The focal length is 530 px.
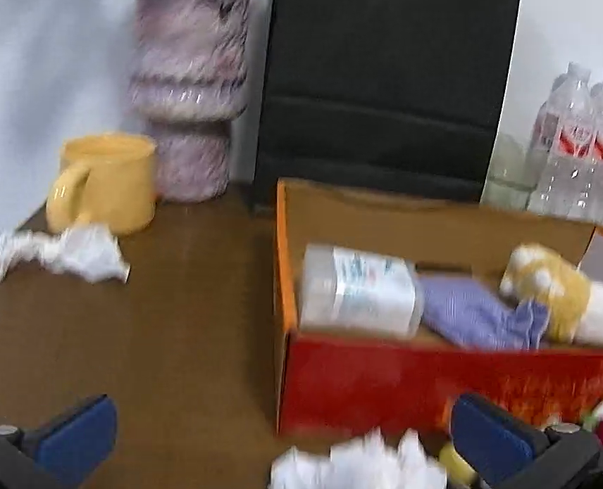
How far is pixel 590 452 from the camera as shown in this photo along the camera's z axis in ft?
0.266

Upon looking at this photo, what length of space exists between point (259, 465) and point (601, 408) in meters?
0.205

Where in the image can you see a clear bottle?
(358, 290)

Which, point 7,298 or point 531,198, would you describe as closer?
point 7,298

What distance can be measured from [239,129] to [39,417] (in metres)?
0.456

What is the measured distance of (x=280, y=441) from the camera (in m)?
0.273

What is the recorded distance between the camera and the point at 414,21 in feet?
1.655

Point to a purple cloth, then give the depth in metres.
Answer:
[478,315], 0.373 metres

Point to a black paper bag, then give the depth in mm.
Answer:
(387, 58), 519 mm

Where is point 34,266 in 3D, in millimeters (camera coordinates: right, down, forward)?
(-227, 17, 408)

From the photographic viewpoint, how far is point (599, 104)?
24.53 inches

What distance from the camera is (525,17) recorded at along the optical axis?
1.979 feet

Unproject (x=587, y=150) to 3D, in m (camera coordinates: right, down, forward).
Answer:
(0.382, -0.128, 0.623)

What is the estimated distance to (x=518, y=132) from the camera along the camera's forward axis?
0.672 metres

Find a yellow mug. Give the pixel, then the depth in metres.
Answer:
[105,185], 0.454 metres

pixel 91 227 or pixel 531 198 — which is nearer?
pixel 91 227

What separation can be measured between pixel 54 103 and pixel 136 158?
0.268 meters

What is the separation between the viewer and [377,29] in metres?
0.508

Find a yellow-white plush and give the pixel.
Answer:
(577, 305)

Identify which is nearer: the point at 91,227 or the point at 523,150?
the point at 91,227

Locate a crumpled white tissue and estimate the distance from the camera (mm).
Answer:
[358, 484], 216 mm

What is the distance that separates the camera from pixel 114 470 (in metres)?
0.237

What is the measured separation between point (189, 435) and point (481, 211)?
1.089 feet
